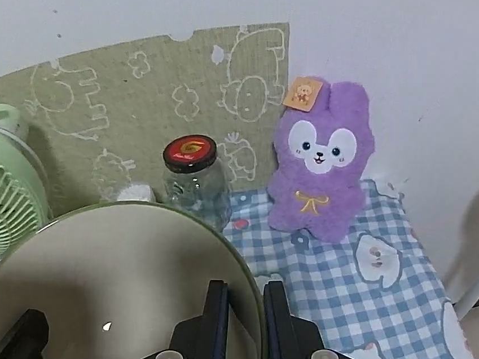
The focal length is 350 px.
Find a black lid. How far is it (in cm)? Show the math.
Position in the image: (189, 153)
Endpoints: (162, 154), (216, 154)
Apparent size = 216 − 162 = 54 px
True size ≈ 7.1 cm
Distance from the camera = focal length × true size ÷ apparent size = 350 × 7.1 ÷ 54 = 46.0 cm
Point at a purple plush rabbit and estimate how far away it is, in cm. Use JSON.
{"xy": [320, 167], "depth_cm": 43.6}
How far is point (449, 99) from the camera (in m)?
0.49
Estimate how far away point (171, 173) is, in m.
0.45
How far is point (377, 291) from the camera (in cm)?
42.1
